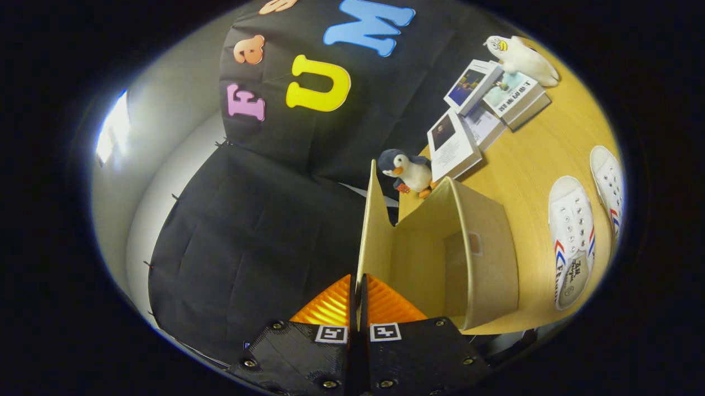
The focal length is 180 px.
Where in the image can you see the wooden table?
(531, 159)

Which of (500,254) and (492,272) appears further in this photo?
(500,254)

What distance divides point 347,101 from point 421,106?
0.341 meters

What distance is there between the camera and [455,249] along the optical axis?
1.233 feet

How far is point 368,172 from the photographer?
1151mm

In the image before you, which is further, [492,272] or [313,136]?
[313,136]

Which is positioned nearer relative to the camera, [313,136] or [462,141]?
[462,141]

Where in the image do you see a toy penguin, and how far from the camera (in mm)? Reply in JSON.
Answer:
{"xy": [408, 170], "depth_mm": 583}

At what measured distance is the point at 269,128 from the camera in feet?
3.172

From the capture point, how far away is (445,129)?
51.8 cm

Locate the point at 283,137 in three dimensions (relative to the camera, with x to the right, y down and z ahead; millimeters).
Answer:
(-423, -427, 1018)

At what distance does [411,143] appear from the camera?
0.887 metres

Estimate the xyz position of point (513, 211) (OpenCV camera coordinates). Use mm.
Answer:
(326, 27, 265)

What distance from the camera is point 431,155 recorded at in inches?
22.27

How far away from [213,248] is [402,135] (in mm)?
1173

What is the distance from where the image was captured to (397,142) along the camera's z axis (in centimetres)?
90.6

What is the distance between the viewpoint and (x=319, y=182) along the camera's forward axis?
1209 mm

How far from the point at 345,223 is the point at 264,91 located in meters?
1.014

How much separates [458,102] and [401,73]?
1.125 ft

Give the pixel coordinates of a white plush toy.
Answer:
(523, 59)

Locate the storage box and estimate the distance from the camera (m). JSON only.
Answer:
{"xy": [480, 263], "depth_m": 0.165}
